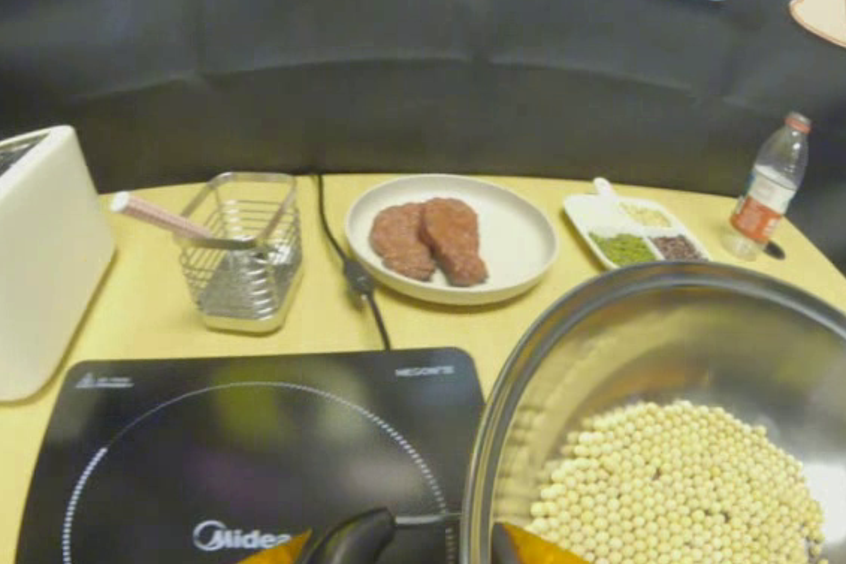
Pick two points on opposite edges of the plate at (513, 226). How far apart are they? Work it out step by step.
True size ≈ 21.3 cm
Edge pixels: (345, 226), (555, 252)
Size in pixels = √((555 − 345)² + (252 − 226)²) = 212 px
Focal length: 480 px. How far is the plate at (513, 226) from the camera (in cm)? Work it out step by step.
Distance from the camera = focal length × true size ÷ size in pixels = 480 × 21.3 ÷ 212 = 48.2 cm
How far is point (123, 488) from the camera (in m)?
0.219
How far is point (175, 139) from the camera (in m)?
0.506
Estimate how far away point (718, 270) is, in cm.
20.5
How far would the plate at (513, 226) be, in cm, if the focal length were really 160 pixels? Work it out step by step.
Distance from the camera = focal length × true size ÷ size in pixels = 160 × 21.3 ÷ 212 = 16.1 cm
